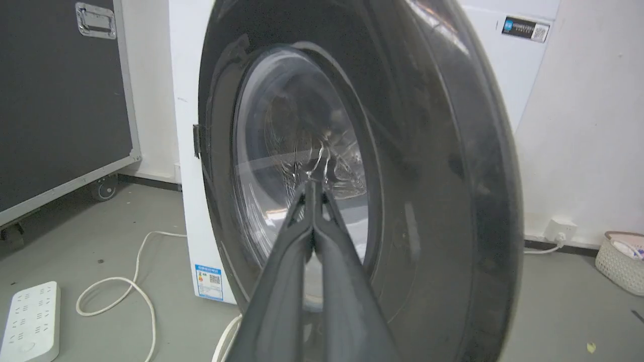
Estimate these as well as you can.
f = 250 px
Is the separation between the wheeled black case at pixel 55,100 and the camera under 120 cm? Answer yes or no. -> yes
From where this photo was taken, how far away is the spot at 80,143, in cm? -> About 87.4 cm.
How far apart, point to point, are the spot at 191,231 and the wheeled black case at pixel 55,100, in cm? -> Looks like 72.2 cm.
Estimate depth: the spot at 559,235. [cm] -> It's roughly 95.7 cm from the lens.
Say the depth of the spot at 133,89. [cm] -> It's roughly 103.7 cm from the lens.
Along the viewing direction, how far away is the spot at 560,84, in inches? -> 31.4 in or so.
